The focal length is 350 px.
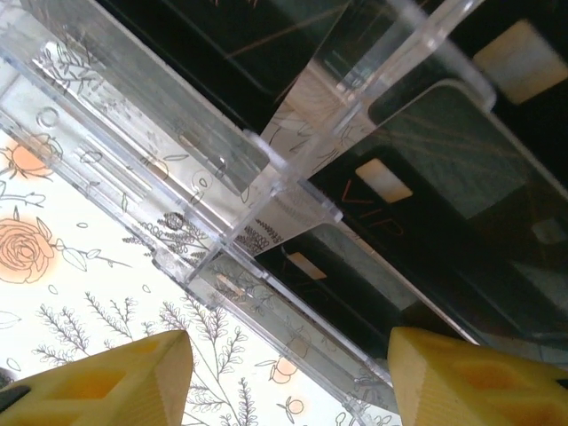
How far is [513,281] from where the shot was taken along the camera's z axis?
2.63 inches

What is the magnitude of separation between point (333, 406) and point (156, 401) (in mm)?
109

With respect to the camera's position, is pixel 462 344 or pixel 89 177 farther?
pixel 89 177

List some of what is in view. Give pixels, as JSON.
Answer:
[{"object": "clear tray", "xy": [177, 151]}]

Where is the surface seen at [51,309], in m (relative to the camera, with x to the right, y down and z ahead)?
(-0.097, 0.040, 0.142)

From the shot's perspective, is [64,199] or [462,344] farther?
[64,199]

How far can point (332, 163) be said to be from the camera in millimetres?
70

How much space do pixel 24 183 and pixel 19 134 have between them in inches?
0.74

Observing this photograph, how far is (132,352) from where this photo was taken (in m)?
0.08

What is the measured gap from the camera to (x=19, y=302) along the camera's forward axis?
0.14 meters

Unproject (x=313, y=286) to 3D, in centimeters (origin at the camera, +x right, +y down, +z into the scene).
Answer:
(0.8, 2.2, 10.2)

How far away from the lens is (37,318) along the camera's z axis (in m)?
0.14

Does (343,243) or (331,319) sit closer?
(343,243)

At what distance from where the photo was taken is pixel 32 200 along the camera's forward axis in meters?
0.14

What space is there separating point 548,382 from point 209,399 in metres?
0.13

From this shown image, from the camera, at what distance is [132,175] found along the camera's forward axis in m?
0.14

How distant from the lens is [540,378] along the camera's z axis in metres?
0.06
